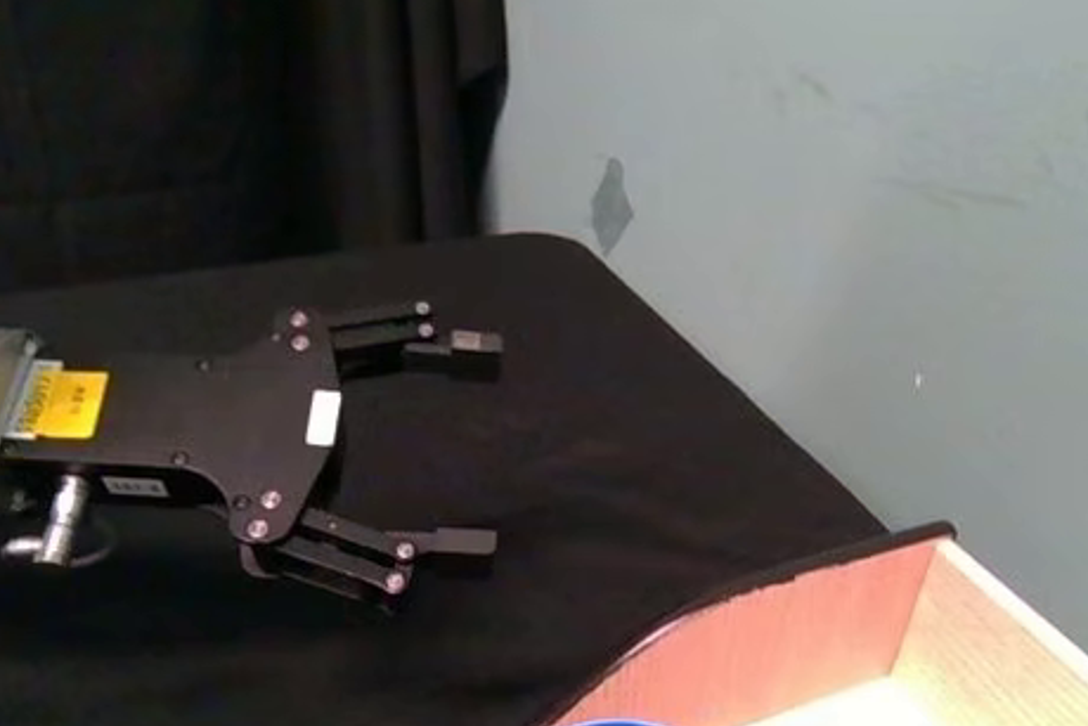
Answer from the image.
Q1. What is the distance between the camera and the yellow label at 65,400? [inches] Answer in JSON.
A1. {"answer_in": 11}

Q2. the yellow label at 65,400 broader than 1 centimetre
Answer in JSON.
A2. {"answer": true}

